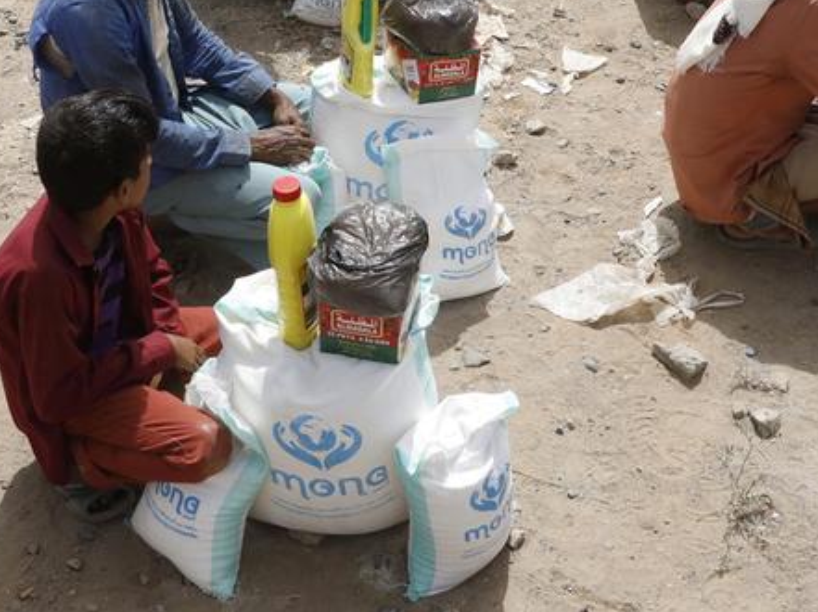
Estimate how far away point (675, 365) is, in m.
3.59
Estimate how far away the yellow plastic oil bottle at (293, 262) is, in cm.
279.5
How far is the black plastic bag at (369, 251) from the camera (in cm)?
279.1
